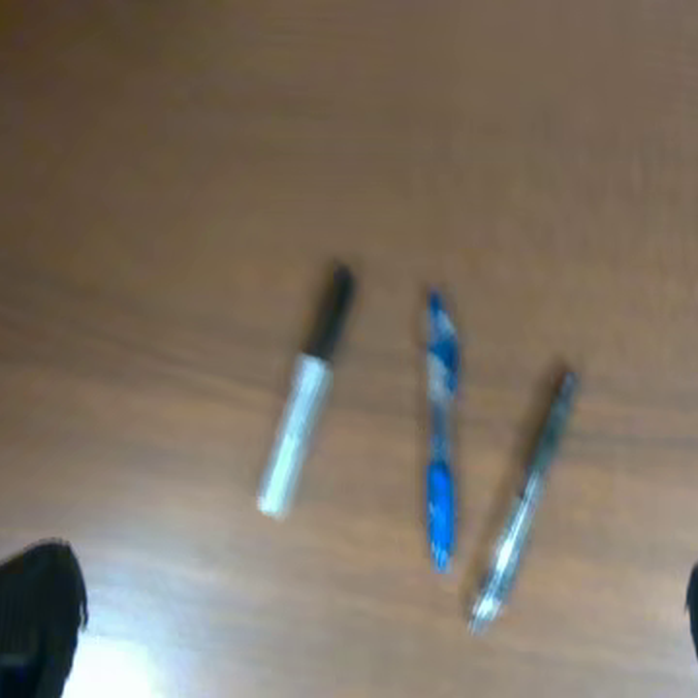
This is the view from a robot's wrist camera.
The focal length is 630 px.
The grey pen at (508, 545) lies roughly 23.8 centimetres from the fingertips.
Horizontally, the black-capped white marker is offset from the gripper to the left.
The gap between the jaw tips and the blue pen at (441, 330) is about 23.4 centimetres.
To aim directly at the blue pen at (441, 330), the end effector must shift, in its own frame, down.
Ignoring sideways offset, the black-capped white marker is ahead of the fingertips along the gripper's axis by 21.6 centimetres.
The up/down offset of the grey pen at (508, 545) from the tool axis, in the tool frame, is 15.6 centimetres down.
